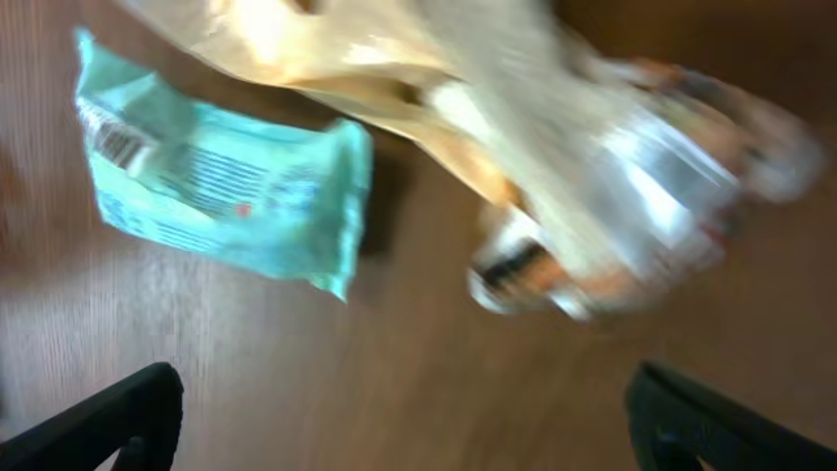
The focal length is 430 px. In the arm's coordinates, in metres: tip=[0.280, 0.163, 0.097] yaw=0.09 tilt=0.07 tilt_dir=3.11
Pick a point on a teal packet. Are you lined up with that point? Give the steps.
Teal packet: at (239, 189)
Spot straight below the gripper: (434, 205)
Error right in the picture ≈ -0.075 m
Error up in the picture ≈ 0.016 m
Picture right, in the arm's axes = (cos(yaw), sin(yaw)) = (cos(0.09), sin(0.09)) = (0.996, 0.090)
Picture up, in the arm's axes = (-sin(yaw), cos(yaw)) = (-0.090, 0.996)
Move = error right * picture right + error up * picture up = -0.075 * (0.996, 0.090) + 0.016 * (-0.090, 0.996) = (-0.076, 0.009) m
Target = tip + move = (0.280, 0.163) + (-0.076, 0.009) = (0.204, 0.172) m
Length of the move = sqrt((-0.076)^2 + 0.009^2) = 0.077 m
Lined up (within 0.02 m)? 0.077 >= 0.02, so no
